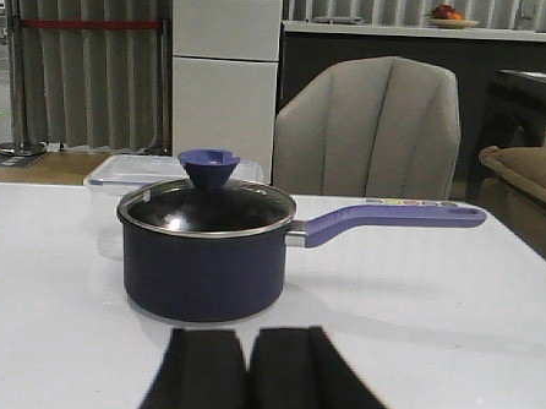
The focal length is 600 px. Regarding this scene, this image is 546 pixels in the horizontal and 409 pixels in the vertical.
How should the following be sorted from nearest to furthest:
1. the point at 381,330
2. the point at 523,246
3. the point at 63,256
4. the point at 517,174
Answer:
the point at 381,330, the point at 63,256, the point at 523,246, the point at 517,174

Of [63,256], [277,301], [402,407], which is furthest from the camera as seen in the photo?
[63,256]

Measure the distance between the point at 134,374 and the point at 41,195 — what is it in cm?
48.5

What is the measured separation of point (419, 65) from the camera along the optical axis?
1.619 meters

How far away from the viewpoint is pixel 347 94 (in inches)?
65.20

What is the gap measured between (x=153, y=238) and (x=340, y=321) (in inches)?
7.58

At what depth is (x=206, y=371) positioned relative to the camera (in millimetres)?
100

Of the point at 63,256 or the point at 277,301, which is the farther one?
the point at 63,256

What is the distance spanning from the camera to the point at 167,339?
51.4 cm

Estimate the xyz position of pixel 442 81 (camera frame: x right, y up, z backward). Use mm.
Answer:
(422, 307, -1547)

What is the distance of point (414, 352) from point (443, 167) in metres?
1.029

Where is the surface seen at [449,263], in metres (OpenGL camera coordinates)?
(0.206, -0.069, -0.720)

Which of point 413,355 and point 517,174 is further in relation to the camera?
point 517,174

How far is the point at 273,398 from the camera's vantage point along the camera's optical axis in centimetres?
9.8

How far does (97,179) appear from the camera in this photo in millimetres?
690

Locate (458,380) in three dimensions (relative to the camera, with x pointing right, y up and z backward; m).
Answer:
(0.147, -0.140, -0.493)

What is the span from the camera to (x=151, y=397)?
0.094m

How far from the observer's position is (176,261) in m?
0.518

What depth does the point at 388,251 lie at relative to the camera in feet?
2.443

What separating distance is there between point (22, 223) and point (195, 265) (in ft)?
1.140

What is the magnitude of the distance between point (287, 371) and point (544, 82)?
213.5 cm

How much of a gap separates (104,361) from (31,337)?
7.7cm

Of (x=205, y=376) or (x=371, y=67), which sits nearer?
(x=205, y=376)
